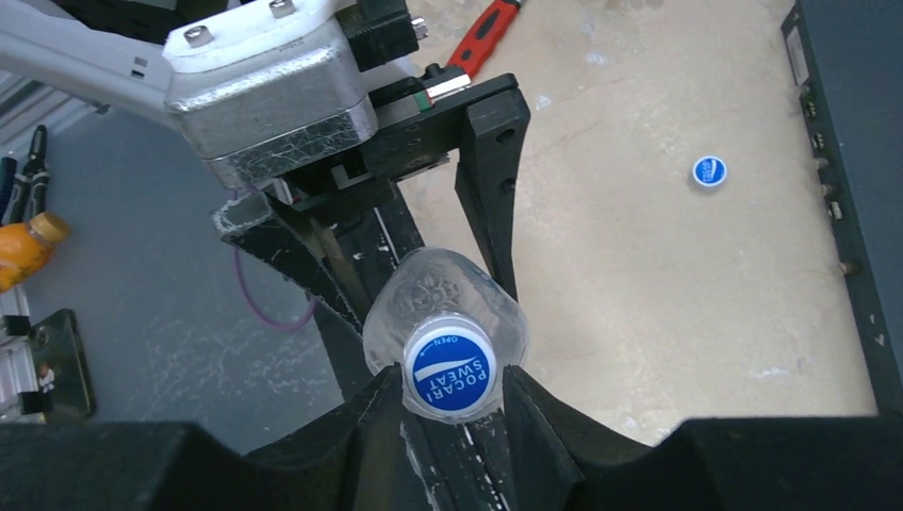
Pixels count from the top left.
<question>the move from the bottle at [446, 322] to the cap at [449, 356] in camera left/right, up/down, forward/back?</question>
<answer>Right 0.1 cm; down 1.0 cm; back 0.4 cm.</answer>
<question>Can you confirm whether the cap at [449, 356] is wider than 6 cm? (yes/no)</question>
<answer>No.</answer>
